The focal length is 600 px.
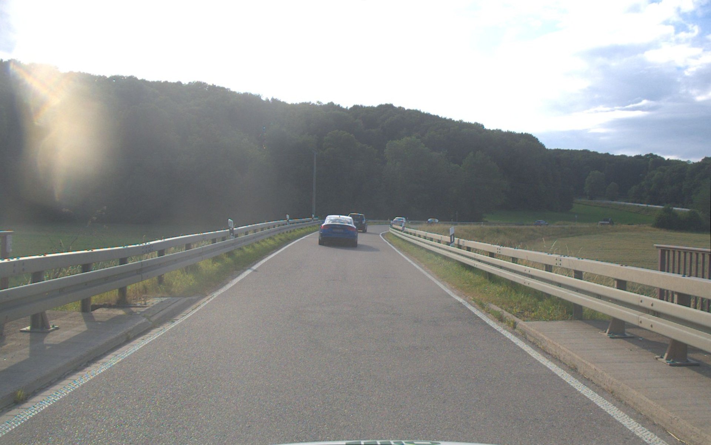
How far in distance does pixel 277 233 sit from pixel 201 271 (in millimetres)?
15790

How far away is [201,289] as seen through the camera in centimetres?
1109

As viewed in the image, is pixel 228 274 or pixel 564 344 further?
pixel 228 274

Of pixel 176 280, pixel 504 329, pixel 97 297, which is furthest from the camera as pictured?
pixel 176 280

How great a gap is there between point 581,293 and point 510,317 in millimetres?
1378

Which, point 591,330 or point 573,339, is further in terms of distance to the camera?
point 591,330

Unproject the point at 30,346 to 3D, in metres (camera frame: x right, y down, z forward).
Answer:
(-3.24, 1.19, 5.86)

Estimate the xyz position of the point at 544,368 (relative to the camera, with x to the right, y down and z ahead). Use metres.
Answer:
(1.84, 1.43, 6.00)

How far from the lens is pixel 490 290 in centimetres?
1122

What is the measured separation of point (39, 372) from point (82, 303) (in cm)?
452

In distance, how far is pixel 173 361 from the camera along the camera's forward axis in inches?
233

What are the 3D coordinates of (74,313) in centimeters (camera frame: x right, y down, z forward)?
(-367, 116, 764)

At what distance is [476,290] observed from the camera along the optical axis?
11.9 meters

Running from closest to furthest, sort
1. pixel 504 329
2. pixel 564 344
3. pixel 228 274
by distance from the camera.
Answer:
pixel 564 344 → pixel 504 329 → pixel 228 274

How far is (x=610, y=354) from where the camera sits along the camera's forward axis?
19.4 ft

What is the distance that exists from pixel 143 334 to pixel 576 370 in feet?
16.2

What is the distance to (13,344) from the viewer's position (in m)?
5.93

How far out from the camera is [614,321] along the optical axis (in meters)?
7.22

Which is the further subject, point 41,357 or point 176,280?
point 176,280

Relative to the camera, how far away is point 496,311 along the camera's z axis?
30.9ft

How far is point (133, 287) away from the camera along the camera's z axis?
1059 centimetres

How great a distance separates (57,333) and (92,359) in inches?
32.8

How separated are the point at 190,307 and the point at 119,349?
9.50 ft
